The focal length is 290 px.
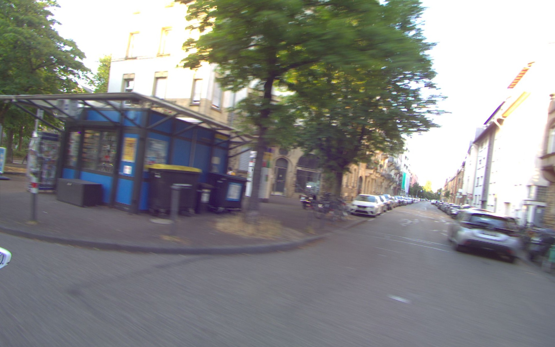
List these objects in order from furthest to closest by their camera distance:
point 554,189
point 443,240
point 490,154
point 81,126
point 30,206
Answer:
point 490,154, point 554,189, point 443,240, point 81,126, point 30,206

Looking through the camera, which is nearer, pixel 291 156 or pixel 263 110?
pixel 263 110

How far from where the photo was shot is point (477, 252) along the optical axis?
34.6ft

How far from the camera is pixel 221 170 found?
1027 cm

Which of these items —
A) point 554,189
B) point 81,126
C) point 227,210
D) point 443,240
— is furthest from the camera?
point 554,189

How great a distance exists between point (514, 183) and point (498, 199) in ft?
19.8

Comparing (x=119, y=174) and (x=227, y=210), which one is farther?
(x=227, y=210)

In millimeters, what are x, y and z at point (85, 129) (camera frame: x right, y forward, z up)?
(-5605, 8286, 1441)

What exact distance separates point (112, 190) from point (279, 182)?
16.8 m

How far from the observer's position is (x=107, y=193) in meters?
7.87

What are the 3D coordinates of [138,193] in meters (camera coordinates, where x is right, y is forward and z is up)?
(-3.61, 7.33, -0.29)

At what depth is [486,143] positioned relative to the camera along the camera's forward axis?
44.5 meters

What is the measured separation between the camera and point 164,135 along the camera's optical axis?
7883 millimetres

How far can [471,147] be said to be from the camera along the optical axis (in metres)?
54.6

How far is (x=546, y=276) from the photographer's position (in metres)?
8.03

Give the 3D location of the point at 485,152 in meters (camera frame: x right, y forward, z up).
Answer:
(31.62, 43.58, 4.22)

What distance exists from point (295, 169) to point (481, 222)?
48.3 feet

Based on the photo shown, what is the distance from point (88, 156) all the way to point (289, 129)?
20.6 ft

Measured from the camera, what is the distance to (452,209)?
3501 cm

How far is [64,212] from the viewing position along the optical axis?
6606 millimetres

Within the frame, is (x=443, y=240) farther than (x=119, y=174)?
Yes

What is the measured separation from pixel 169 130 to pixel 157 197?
191 cm

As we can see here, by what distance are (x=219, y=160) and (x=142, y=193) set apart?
10.3ft
